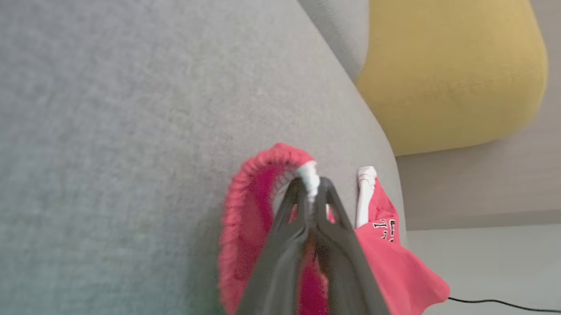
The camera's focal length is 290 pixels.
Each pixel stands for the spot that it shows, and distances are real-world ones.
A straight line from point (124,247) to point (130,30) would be 0.08 m long.
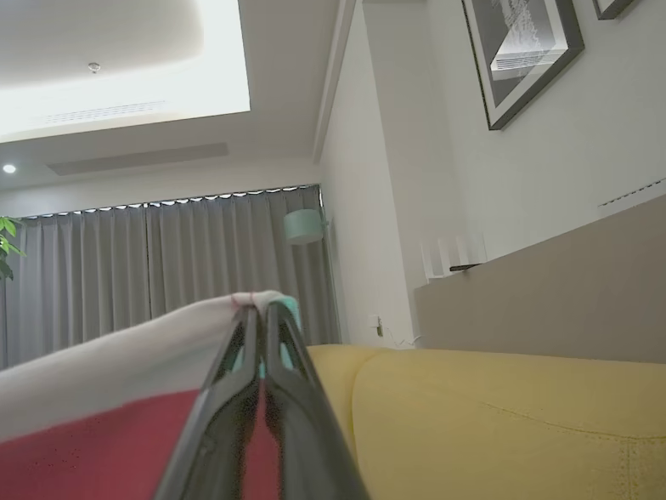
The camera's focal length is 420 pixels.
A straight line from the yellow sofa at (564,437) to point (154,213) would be 3.68 m long.
